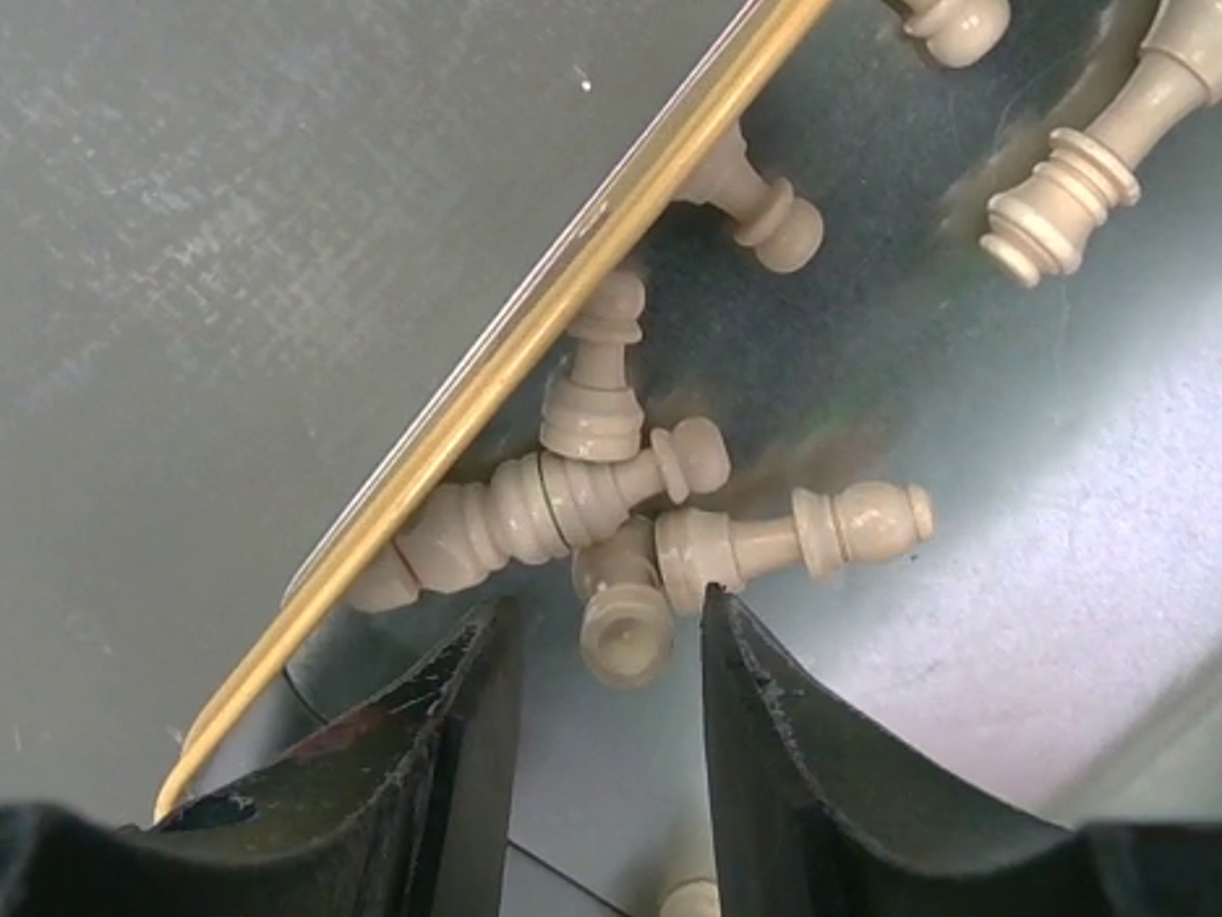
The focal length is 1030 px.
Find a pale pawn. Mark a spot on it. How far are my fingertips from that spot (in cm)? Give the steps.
Where the fingertips would meet: pixel (611, 618), depth ≈ 14.9 cm
Pale pawn: pixel (873, 521), depth ≈ 15.4 cm
Ahead = object depth − fingertip depth = 15.4 − 14.9 = 0.5 cm
Right of the fingertips ≈ 3.9 cm
Down from the fingertips ≈ -1.4 cm
Total distance = √(ahead² + right² + down²) = √(0.5² + 3.9² + (-1.4)²) = 4.2 cm
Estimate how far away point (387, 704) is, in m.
0.101
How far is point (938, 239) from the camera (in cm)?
15.9
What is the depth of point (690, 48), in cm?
15.2
